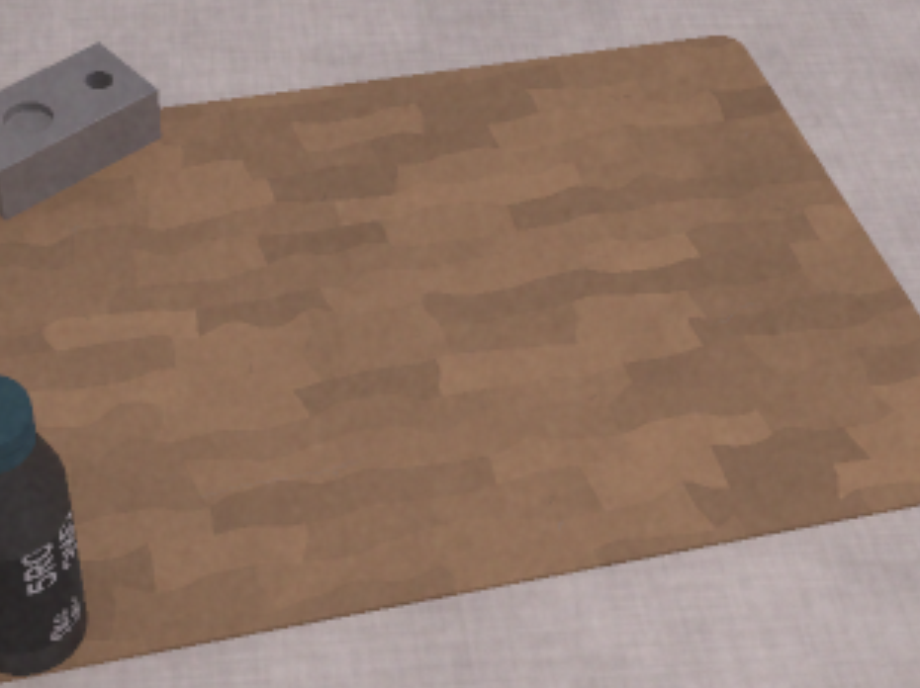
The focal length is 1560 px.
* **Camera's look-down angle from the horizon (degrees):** 47°
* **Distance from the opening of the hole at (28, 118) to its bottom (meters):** 0.005 m
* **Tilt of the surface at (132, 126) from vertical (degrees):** 0°
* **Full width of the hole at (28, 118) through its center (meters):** 0.022 m
